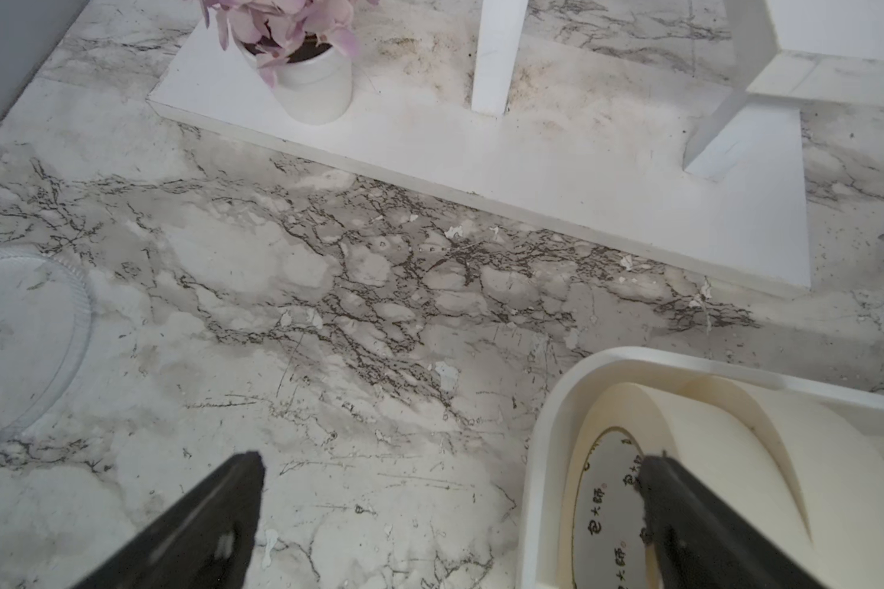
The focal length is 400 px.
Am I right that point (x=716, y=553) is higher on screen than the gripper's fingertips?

no

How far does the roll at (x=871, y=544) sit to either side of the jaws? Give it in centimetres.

12 centimeters right

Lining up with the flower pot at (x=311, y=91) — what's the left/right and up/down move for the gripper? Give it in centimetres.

8 centimeters left; 6 centimeters up

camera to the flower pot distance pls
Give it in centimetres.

about 25 centimeters

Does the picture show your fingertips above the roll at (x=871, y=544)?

yes

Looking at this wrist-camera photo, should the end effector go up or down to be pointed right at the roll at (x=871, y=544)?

down

